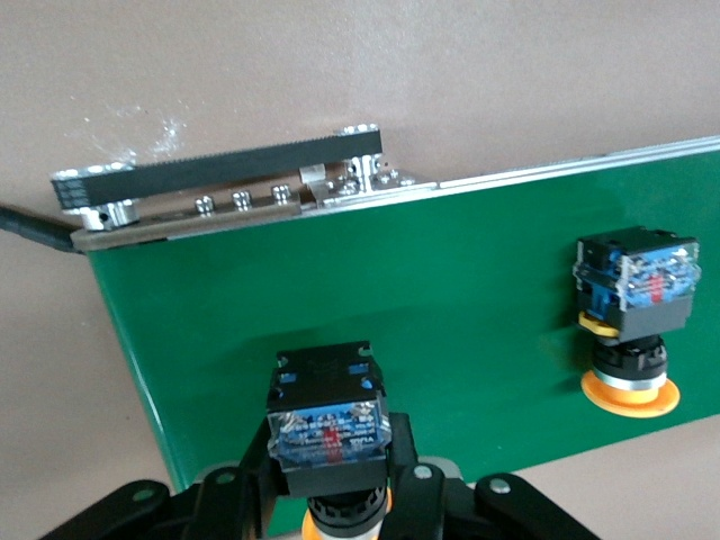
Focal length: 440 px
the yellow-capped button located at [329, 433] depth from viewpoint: 12.7 cm
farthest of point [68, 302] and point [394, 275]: Point [68, 302]
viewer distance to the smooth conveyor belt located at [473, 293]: 18.5 cm
